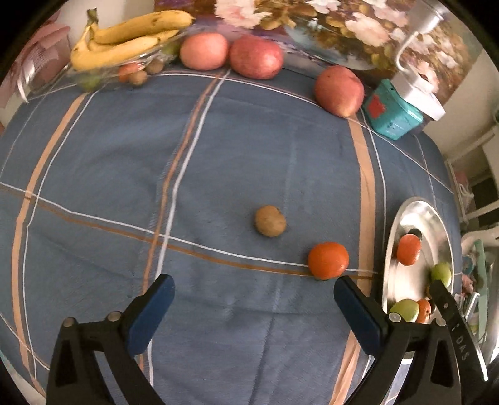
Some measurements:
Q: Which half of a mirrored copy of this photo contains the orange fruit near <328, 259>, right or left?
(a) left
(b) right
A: (a)
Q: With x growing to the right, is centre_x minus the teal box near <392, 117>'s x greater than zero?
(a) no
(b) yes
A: (a)
